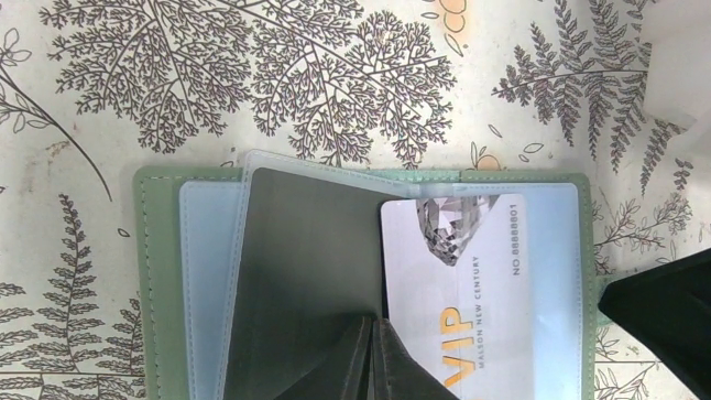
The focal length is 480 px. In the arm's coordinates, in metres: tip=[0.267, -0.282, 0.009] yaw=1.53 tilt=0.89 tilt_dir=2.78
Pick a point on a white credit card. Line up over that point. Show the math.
White credit card: pixel (456, 237)
Spot straight below the gripper: (363, 325)
Error right in the image ≈ 0.030 m
Error up in the image ≈ 0.028 m
Image right, in the arm's axes = (cos(yaw), sin(yaw)) = (cos(1.53), sin(1.53)) = (0.041, 0.999)
Image up, in the arm's axes = (-sin(yaw), cos(yaw)) = (-0.999, 0.041)
Move = error right · image right + error up · image up = 0.030 · (0.041, 0.999) + 0.028 · (-0.999, 0.041) = (-0.027, 0.031) m
Target = tip + move = (0.267, -0.282) + (-0.027, 0.031) = (0.240, -0.251) m
Distance to move = √((-0.027)² + 0.031²) = 0.041 m
Lined up before moving (within 0.02 m)? 0.041 ≥ 0.02, so no
